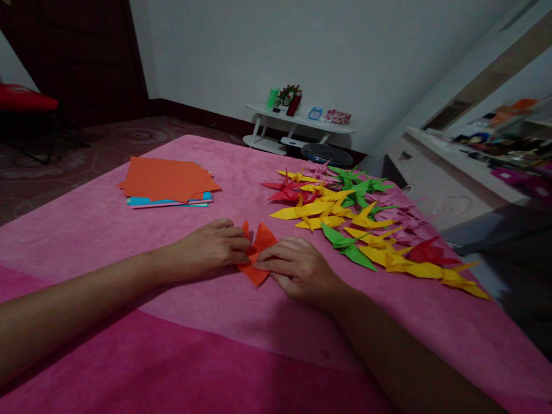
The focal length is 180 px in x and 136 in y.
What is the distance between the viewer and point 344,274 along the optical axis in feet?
1.049

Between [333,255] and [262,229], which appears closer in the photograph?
[262,229]

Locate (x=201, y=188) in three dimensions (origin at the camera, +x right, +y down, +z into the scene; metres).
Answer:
(-0.170, -0.055, 0.377)

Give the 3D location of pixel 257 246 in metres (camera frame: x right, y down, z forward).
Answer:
(-0.032, 0.088, 0.296)

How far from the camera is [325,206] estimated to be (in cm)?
40.4

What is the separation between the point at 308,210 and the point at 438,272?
0.270 metres

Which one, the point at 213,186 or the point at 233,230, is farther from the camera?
the point at 213,186

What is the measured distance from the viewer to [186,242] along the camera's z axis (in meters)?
0.208

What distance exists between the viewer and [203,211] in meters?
0.340

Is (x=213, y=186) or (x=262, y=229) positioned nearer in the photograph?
(x=262, y=229)

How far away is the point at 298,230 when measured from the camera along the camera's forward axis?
37.1cm

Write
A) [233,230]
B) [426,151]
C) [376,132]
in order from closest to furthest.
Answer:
[233,230]
[426,151]
[376,132]

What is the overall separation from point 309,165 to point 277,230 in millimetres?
391

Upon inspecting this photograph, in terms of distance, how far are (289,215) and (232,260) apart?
20.8cm

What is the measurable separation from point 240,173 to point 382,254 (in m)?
0.397

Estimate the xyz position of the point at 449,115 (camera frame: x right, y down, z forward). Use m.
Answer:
(0.942, -0.669, 1.147)

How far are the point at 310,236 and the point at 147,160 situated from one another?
45.0 cm

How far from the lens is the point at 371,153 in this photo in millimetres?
1986

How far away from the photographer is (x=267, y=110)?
1523mm

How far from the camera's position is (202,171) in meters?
0.425

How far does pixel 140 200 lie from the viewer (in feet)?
1.000

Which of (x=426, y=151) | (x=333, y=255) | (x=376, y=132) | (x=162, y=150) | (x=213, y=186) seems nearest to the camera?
(x=333, y=255)

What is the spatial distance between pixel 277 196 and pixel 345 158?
3.112 ft
